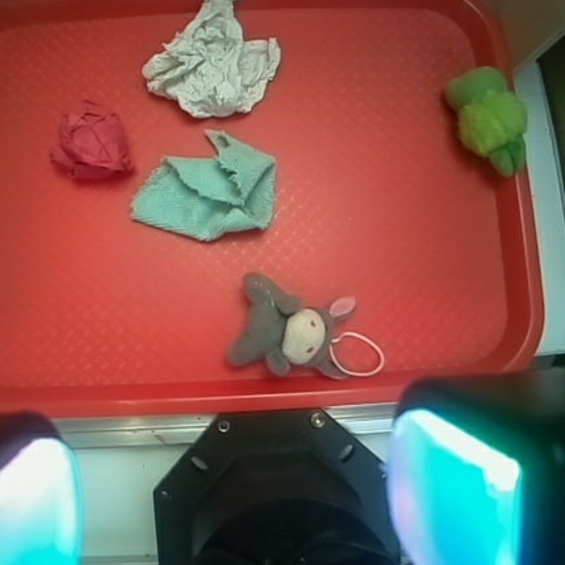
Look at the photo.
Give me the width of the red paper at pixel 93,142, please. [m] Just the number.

0.046

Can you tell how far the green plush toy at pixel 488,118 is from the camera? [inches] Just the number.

10.4

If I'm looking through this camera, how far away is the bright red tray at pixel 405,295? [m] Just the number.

0.279

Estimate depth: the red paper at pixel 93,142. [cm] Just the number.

24.9

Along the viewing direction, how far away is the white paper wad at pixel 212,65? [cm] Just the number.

26.6

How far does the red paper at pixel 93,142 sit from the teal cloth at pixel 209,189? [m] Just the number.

0.072

